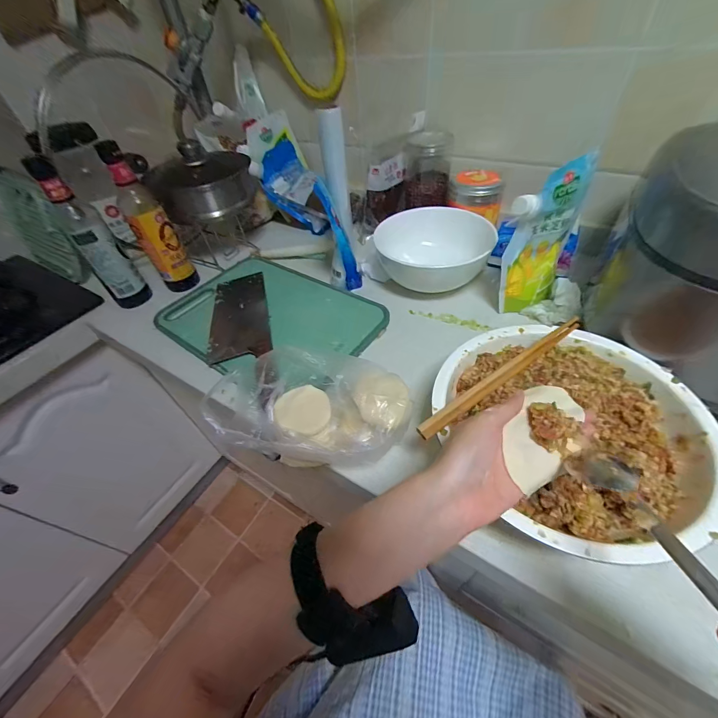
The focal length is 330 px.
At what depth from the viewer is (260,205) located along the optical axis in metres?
0.76

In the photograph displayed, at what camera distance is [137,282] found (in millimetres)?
619

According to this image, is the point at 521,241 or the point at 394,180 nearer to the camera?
the point at 521,241

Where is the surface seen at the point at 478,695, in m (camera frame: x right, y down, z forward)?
(0.157, 0.442, 0.432)

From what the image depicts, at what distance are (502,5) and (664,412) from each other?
607 mm

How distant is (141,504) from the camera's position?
87.3cm

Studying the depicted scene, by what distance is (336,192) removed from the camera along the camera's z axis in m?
0.55

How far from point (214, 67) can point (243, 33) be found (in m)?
0.09

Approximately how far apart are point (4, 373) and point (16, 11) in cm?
63.0

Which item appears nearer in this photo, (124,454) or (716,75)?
(716,75)

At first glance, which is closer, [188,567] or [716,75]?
[716,75]

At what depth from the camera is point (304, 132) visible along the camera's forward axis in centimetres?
78.8

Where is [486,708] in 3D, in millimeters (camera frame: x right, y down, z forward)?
(166, 455, 429)

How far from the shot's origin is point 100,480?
764 millimetres

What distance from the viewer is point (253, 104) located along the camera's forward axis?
0.74m

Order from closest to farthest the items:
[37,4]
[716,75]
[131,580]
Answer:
[716,75], [37,4], [131,580]

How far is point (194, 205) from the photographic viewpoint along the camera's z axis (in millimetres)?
632

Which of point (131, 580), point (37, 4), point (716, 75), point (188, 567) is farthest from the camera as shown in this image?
point (188, 567)

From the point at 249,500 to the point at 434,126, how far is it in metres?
1.18

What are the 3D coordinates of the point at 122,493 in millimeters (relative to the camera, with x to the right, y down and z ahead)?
(-585, 331, 813)

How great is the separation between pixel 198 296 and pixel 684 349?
713 mm

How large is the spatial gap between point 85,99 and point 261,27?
38.8cm

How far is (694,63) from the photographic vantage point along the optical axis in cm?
46.4
